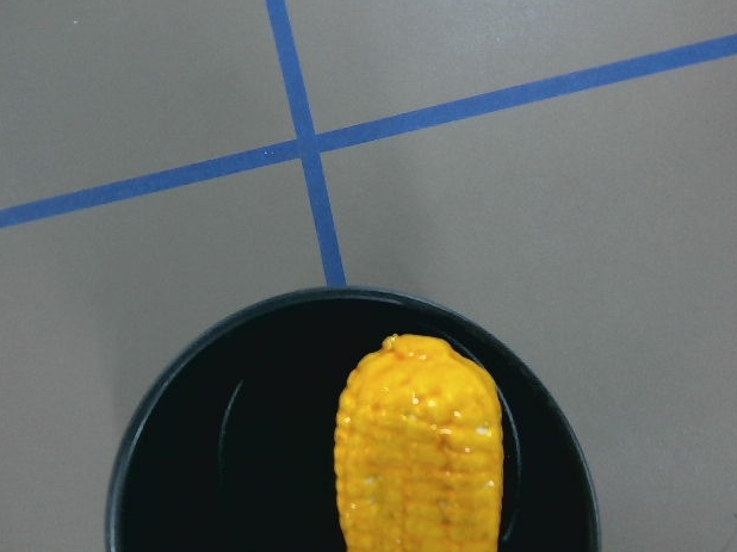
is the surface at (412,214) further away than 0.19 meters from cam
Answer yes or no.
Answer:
Yes
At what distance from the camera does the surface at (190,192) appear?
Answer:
The surface at (190,192) is at a depth of 0.291 meters.
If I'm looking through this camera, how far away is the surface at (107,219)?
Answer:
Relative to the camera, the surface at (107,219) sits at a depth of 0.295 meters.
